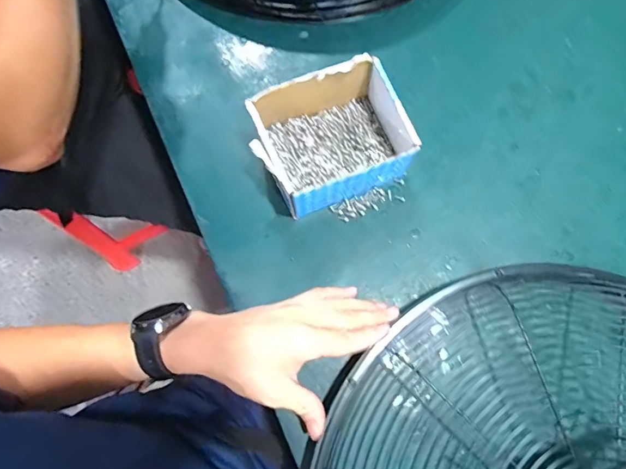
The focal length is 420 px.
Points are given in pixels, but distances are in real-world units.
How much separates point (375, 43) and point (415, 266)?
262 millimetres

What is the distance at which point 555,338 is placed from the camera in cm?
40.0

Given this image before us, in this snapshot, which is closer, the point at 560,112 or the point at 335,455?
the point at 335,455

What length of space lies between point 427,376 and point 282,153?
260 millimetres

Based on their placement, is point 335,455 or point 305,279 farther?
point 305,279

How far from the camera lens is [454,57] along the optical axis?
18.95 inches

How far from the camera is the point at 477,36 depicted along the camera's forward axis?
484mm

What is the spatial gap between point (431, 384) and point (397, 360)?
0.132 ft

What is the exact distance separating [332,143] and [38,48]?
0.897ft

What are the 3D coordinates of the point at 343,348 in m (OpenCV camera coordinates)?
(0.027, 0.095, 0.354)

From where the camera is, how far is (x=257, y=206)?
17.27 inches

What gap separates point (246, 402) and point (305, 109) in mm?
321

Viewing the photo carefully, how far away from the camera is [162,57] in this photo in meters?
0.481

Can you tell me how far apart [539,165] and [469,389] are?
0.247 meters

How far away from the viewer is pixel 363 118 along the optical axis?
1.491ft

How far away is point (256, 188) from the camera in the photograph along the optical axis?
444 millimetres

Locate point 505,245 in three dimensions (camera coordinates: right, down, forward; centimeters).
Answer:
(19.8, 1.1, 42.3)

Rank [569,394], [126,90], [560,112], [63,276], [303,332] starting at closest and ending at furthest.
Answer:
[303,332]
[569,394]
[560,112]
[126,90]
[63,276]

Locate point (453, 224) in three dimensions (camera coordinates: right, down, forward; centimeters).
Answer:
(14.5, -1.0, 42.7)

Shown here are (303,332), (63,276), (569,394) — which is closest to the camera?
(303,332)

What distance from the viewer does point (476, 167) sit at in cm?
44.4

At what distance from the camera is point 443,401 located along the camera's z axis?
391mm

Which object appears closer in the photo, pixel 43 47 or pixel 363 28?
pixel 43 47
